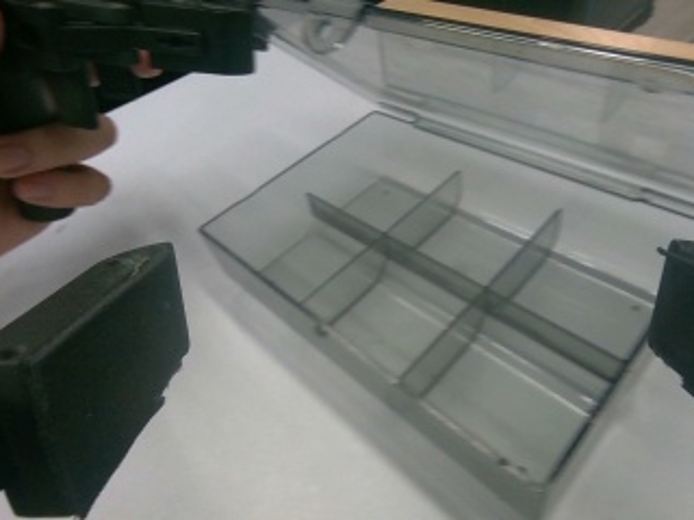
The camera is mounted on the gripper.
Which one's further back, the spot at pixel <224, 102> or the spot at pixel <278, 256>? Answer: The spot at pixel <224, 102>
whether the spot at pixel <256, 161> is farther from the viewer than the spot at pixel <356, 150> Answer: Yes
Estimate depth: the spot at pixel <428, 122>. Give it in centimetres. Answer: Roughly 23.5 cm
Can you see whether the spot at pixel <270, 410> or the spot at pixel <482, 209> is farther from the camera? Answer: The spot at pixel <482, 209>
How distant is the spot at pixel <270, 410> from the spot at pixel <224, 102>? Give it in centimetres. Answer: Roughly 31.3 cm
